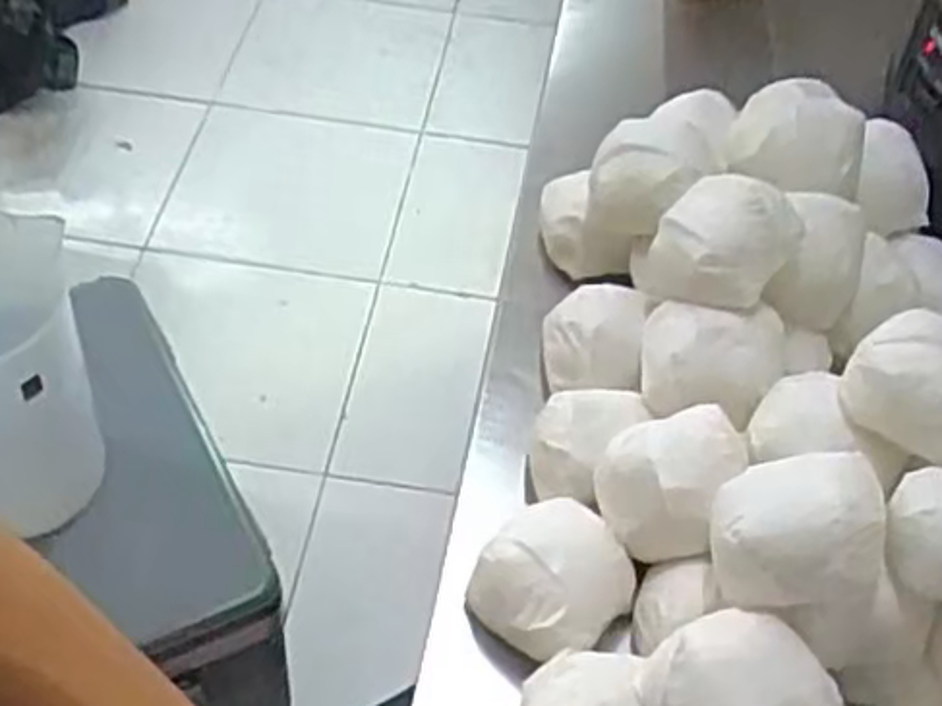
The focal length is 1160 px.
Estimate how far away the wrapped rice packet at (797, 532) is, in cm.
57.3
